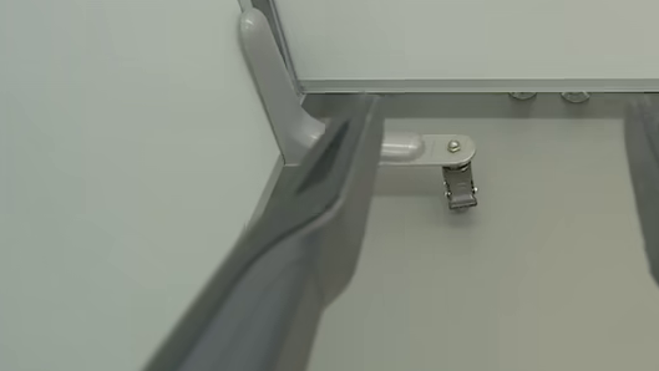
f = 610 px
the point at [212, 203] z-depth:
566 millimeters
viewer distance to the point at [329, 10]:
695 millimeters
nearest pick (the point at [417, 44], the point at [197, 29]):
The point at [197, 29]
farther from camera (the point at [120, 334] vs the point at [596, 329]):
The point at [596, 329]
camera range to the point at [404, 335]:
609 millimeters
